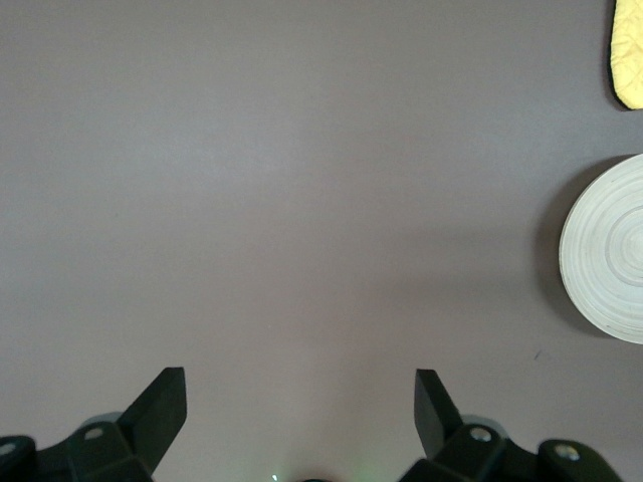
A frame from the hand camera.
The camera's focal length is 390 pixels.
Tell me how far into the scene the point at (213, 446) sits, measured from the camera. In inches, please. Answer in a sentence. I'd estimate 28.3 inches.
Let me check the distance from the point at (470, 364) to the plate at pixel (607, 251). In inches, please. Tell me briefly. Around 11.1 inches, point to point.
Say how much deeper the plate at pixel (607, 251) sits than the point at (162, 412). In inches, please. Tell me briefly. Close to 19.0 inches.
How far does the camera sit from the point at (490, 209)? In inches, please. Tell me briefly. 24.8 inches or so.
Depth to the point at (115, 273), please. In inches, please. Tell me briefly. Depth: 26.6 inches.
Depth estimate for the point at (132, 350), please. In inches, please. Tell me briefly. Somewhere near 27.4 inches.
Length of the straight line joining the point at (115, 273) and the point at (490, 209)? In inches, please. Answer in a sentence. It comes to 25.4 inches.
